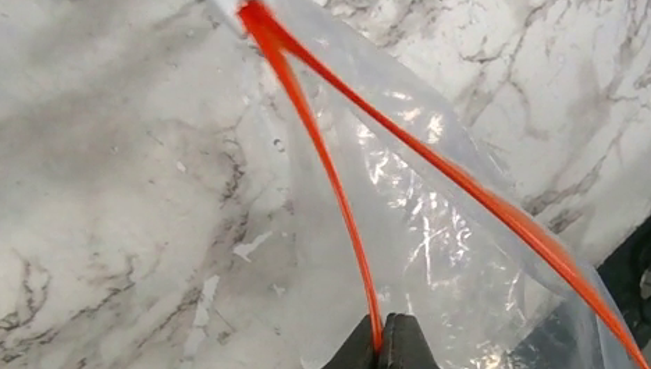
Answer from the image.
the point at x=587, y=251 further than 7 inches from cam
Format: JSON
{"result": true}
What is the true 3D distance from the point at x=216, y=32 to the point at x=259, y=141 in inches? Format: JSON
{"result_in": 1.7}
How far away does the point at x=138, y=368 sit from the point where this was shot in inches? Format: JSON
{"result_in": 9.4}
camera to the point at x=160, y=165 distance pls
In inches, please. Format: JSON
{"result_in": 9.0}
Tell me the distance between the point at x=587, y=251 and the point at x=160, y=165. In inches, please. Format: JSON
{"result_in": 12.0}
